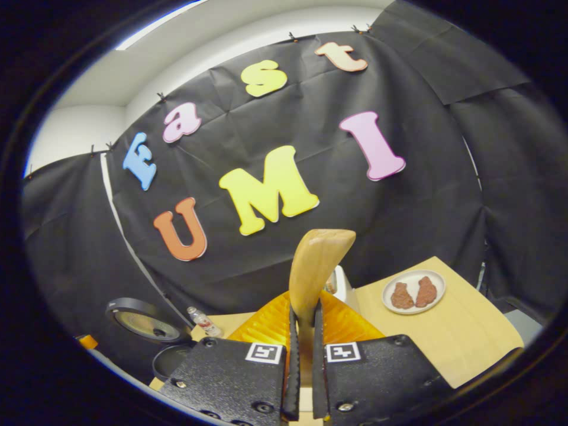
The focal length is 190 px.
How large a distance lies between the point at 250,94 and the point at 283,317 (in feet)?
3.214

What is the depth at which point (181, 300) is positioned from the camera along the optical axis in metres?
0.875

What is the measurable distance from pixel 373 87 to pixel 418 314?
1.010 metres

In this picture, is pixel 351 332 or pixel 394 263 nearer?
pixel 351 332

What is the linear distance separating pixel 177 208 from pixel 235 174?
358 mm

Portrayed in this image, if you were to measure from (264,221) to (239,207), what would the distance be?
0.128m

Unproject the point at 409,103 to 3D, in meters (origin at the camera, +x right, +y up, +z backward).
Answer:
(0.555, 0.580, -0.586)

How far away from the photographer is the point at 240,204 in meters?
0.798

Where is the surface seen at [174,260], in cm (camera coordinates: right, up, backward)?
(-58.5, -27.4, -86.1)

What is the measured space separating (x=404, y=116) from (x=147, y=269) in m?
1.560

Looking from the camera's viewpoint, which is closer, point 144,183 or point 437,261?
point 437,261

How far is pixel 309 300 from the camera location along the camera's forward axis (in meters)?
0.104

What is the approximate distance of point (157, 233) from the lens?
846mm

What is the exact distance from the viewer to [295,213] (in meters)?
0.752

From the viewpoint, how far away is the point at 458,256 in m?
0.601

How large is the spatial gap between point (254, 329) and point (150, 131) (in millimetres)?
1212

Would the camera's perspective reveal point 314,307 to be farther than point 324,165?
No

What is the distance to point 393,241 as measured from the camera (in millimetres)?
670

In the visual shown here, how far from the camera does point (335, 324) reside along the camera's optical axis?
0.087 meters

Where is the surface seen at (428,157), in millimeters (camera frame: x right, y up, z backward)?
(601, 275, -601)

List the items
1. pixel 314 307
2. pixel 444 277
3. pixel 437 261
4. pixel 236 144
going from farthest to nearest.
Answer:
pixel 236 144, pixel 437 261, pixel 444 277, pixel 314 307

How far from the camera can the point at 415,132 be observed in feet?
1.980

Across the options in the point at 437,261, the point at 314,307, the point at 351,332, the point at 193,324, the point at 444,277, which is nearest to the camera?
the point at 351,332
